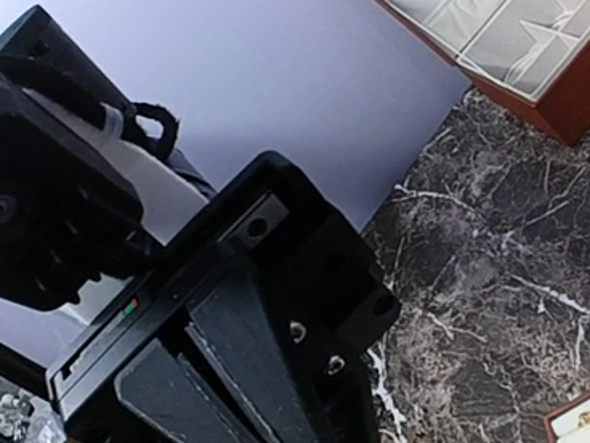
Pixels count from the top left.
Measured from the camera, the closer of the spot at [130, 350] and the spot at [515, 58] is the spot at [130, 350].
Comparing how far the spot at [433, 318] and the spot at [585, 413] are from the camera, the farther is the spot at [433, 318].
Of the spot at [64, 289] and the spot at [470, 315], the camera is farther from the spot at [470, 315].
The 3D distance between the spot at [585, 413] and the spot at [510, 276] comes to 16.2 centimeters.
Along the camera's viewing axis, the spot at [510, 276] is 41.8 centimeters out.
